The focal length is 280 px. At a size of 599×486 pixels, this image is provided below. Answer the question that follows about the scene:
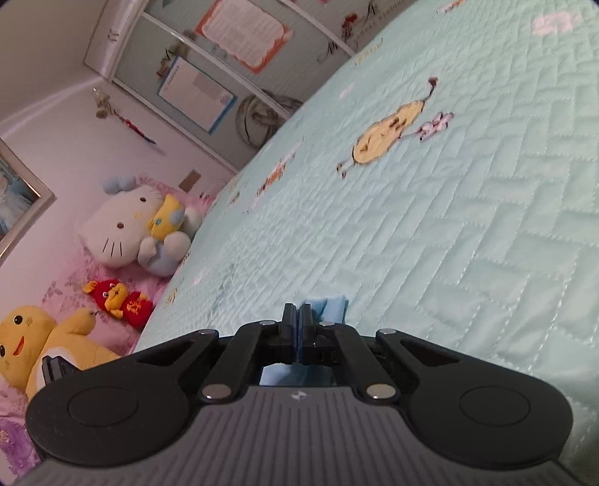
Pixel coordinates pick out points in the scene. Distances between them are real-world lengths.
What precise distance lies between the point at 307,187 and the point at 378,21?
5.394 feet

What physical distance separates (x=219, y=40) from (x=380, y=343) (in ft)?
6.83

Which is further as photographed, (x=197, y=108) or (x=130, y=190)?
(x=197, y=108)

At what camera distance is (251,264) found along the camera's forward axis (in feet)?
1.05

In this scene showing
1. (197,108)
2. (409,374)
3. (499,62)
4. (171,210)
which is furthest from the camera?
(197,108)

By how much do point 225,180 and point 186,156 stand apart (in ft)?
1.21

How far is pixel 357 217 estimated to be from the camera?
0.631 ft

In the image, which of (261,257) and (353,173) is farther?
(261,257)

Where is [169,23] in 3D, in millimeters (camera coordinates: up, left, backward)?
(1605, 959, -1367)

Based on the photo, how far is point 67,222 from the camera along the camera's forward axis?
114.6 centimetres

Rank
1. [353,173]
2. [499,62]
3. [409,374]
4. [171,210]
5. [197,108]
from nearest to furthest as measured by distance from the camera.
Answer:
1. [409,374]
2. [499,62]
3. [353,173]
4. [171,210]
5. [197,108]

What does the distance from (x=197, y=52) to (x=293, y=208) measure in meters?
1.94

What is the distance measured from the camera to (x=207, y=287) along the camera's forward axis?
1.435 ft

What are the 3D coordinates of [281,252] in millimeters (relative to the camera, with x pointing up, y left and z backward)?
(-6, 20, -269)

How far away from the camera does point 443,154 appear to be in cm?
15.1

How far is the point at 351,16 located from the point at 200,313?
5.818 feet

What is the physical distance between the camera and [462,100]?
0.531 ft

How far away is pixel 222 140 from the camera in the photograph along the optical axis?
2032mm

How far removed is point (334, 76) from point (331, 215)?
75.7 centimetres

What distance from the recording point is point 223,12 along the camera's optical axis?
51.97 inches

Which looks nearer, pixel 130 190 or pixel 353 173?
pixel 353 173

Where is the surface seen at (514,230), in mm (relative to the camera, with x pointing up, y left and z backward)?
(6, -82, -86)

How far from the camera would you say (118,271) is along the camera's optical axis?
3.601 ft
